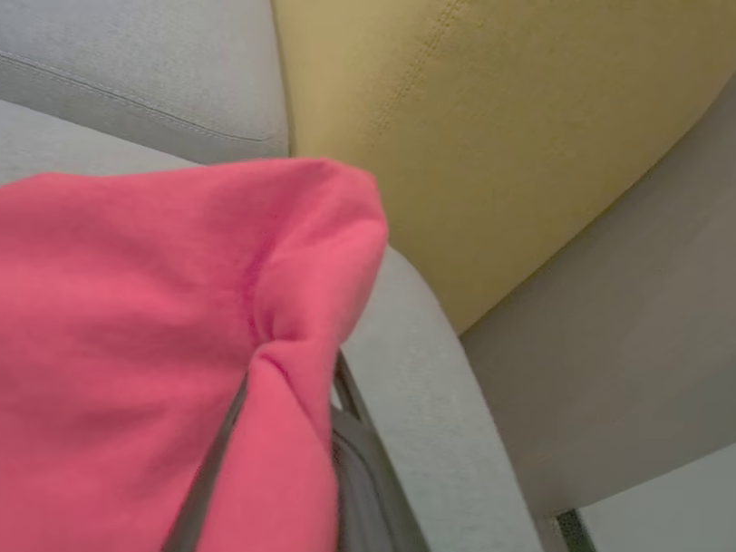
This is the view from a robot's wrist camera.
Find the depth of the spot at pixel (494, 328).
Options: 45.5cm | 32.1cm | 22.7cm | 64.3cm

64.3cm

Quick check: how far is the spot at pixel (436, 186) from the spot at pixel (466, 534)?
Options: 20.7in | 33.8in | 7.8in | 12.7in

12.7in

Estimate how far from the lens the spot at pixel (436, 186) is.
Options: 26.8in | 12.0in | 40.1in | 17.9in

17.9in

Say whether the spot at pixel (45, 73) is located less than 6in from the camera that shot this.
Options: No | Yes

No

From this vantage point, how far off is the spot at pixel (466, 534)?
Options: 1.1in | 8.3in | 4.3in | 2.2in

8.3in

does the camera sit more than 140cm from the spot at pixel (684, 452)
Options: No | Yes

No

